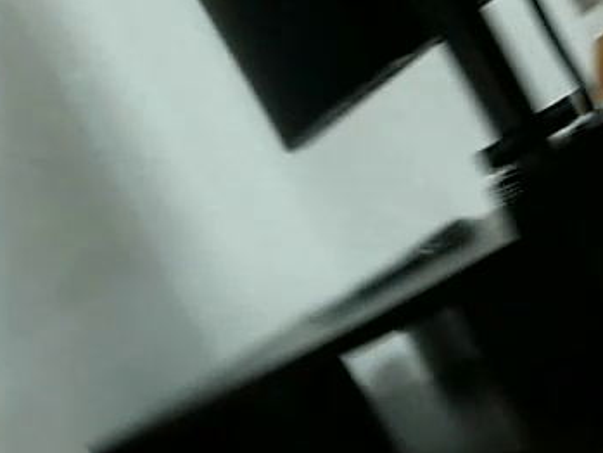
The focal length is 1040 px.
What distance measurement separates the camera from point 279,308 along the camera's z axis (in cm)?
71.2

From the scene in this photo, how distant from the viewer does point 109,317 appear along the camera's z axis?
0.616 m

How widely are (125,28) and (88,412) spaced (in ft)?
0.947

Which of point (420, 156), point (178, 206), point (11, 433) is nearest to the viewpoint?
point (11, 433)

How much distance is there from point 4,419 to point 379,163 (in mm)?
417

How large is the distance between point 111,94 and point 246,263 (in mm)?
149

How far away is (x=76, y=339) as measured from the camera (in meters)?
0.593

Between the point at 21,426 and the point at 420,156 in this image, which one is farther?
the point at 420,156

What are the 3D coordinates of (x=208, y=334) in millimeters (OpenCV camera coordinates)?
(-60, 69, 661)

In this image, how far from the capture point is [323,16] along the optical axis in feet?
1.874

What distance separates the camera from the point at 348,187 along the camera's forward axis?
0.812 meters

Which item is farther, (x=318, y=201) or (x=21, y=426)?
(x=318, y=201)

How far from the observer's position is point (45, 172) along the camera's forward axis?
2.055 ft

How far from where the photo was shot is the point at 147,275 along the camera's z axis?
0.647 meters

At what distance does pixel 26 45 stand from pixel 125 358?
0.218 m

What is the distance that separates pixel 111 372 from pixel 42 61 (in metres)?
0.214

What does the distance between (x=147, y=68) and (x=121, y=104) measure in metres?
0.043

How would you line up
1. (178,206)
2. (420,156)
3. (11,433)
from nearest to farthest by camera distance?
(11,433) → (178,206) → (420,156)

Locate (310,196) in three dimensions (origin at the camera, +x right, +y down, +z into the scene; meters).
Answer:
(0.006, -0.023, 0.779)

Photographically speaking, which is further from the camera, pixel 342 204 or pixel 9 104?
pixel 342 204

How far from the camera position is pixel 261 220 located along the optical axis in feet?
2.413

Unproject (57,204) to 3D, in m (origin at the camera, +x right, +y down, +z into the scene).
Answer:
(-0.150, -0.014, 0.623)

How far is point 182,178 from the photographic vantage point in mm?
701
